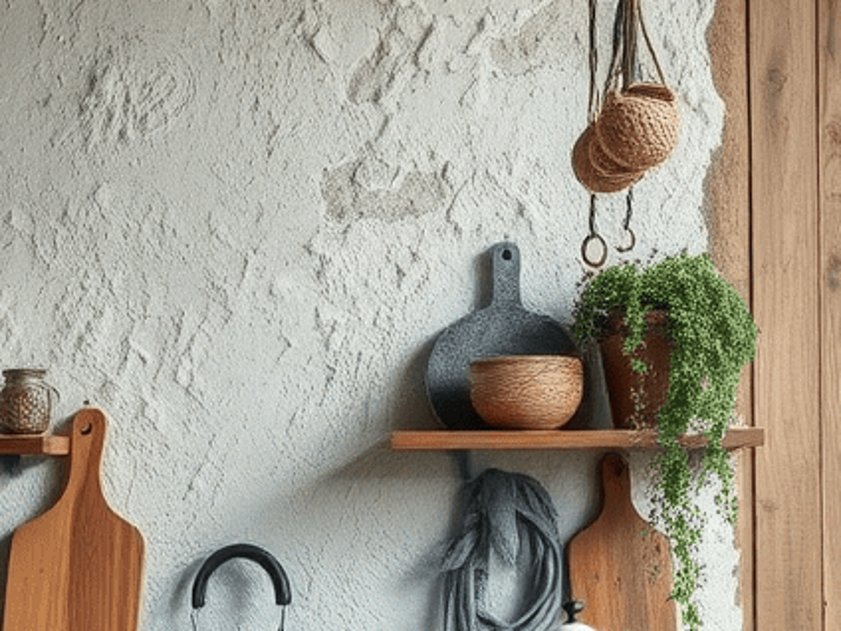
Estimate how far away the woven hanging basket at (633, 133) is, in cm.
367.6
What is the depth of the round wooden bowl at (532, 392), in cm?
447.7
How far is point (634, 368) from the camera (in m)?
4.508
